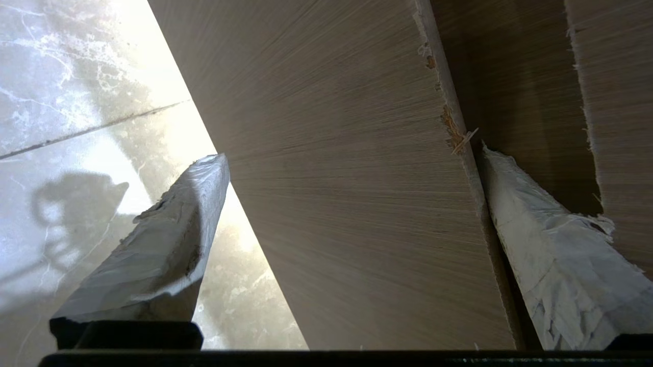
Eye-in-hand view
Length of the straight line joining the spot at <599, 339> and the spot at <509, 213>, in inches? Just about 1.4in.
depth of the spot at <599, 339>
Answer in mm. 64mm or so.
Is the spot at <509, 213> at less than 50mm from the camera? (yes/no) no
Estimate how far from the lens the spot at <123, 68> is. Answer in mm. The spot at <123, 68> sits about 455mm away.
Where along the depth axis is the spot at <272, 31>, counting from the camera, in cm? Roughly 14.6cm.
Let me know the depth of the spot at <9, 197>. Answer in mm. Its depth is about 389mm.
